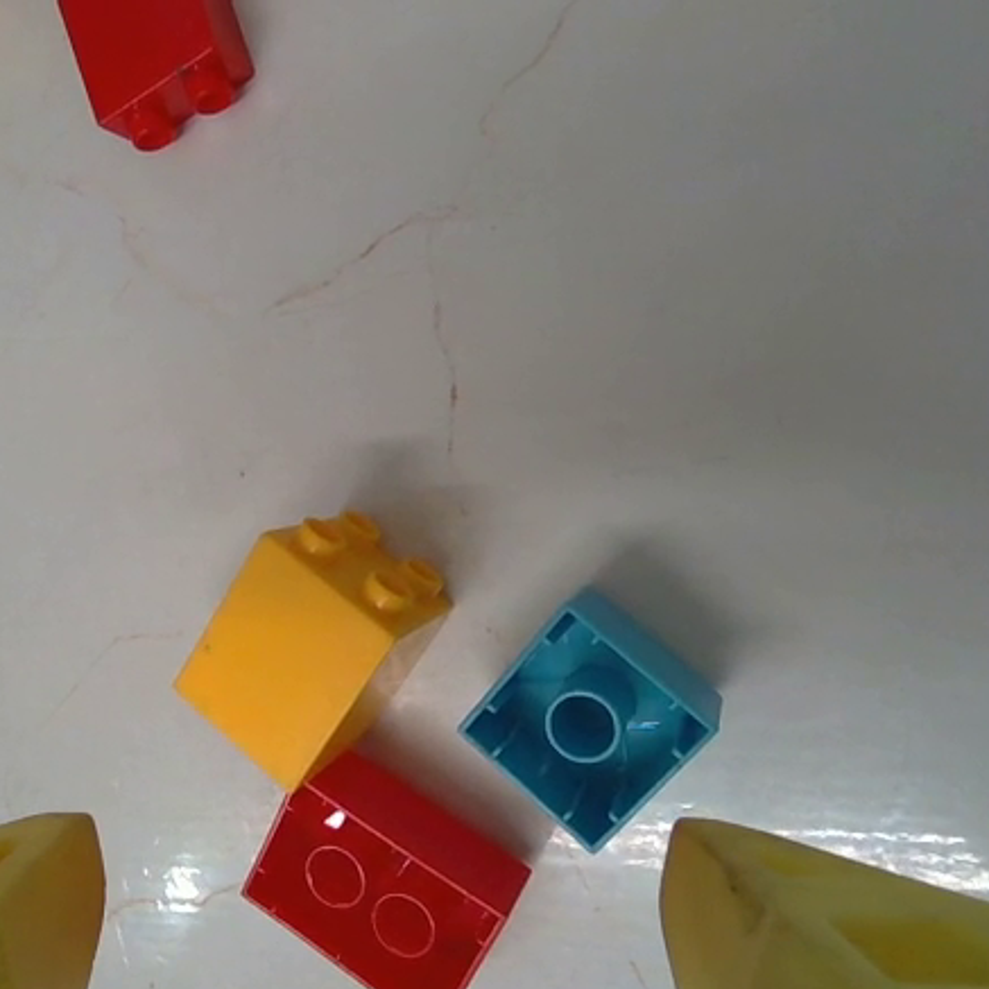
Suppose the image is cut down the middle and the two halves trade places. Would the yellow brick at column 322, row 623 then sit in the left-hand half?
no
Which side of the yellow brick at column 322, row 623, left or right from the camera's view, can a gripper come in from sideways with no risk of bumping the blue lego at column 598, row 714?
left
